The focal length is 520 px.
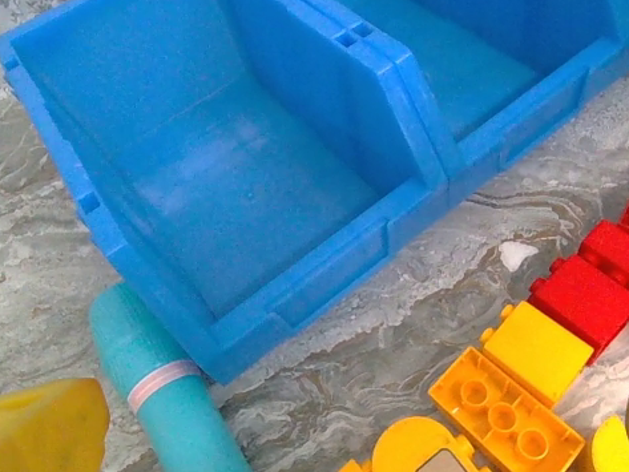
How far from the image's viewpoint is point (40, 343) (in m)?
0.34

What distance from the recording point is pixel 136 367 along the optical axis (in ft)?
0.87

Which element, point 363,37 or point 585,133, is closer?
point 363,37

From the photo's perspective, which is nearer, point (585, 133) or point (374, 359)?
point (374, 359)

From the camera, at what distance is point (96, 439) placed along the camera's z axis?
9.6cm

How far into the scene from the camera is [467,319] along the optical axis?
28.2 centimetres

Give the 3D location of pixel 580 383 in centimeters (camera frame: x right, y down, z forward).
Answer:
(13.2, 7.3, 25.1)

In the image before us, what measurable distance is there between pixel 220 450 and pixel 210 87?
275 millimetres

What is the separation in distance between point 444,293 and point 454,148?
0.08m

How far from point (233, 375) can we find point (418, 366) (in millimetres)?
95

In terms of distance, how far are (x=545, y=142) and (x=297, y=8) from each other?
182 millimetres

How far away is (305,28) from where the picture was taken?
0.27 metres

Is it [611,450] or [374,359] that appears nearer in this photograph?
[611,450]

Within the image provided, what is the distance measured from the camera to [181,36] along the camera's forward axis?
37.5 cm

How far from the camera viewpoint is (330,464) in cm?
26.0

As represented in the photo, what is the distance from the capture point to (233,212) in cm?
35.3

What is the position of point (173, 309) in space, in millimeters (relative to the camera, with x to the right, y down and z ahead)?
(-60, 31, 231)

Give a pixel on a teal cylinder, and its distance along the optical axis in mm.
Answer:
(172, 424), 252 mm

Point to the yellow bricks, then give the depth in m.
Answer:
(504,410), 0.238 m
